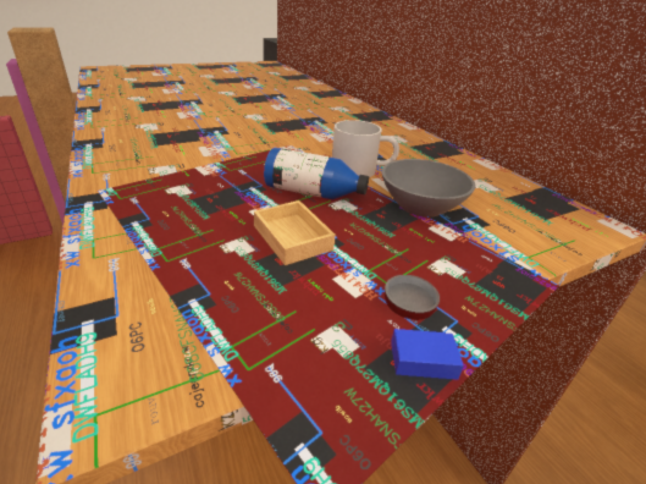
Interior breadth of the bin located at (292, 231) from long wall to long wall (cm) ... 6 centimetres
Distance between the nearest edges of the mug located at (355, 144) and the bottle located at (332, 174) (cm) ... 5 centimetres
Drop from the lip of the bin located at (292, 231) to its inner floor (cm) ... 2 centimetres
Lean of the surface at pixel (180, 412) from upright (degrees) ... 90 deg
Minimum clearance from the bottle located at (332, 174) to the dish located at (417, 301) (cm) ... 18 centimetres
